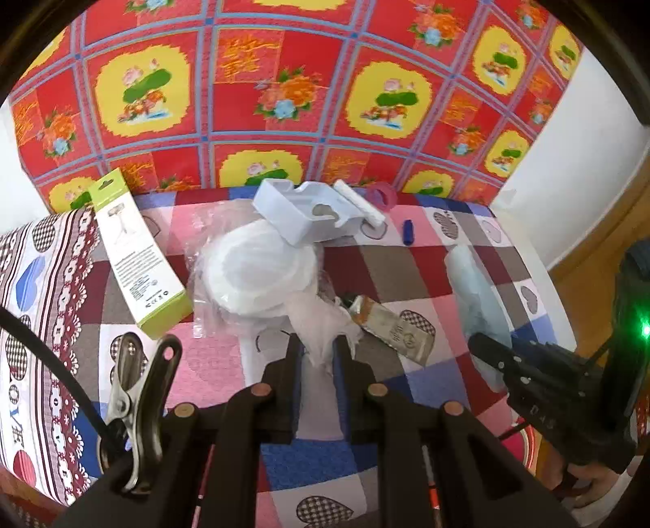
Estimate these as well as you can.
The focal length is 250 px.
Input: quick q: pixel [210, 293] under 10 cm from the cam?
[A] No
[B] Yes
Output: A
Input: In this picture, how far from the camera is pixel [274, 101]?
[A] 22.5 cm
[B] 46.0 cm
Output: A
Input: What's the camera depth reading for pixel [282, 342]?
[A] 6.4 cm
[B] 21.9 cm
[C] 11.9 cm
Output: B
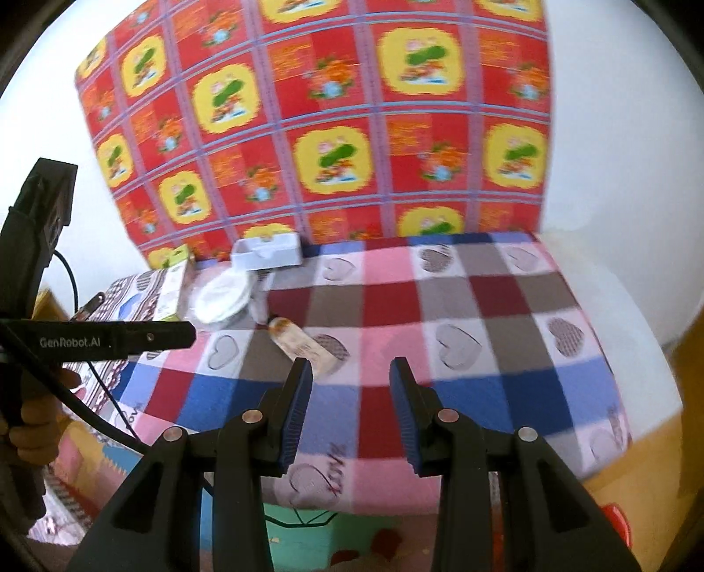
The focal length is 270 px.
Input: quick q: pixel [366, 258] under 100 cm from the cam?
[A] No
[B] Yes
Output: B
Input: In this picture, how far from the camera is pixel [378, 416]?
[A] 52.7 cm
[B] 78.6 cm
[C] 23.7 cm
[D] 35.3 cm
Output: C
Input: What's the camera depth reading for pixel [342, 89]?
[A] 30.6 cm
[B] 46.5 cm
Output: A
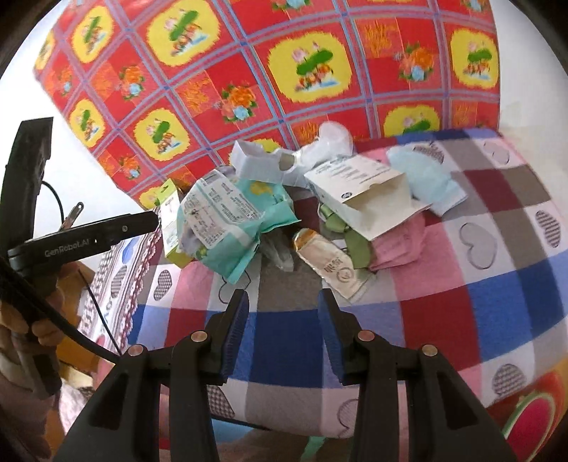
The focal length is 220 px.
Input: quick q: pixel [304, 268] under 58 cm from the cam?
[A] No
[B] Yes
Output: B
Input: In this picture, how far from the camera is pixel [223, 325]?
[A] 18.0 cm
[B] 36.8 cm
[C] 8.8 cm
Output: C
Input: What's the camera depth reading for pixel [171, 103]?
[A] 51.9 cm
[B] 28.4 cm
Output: B
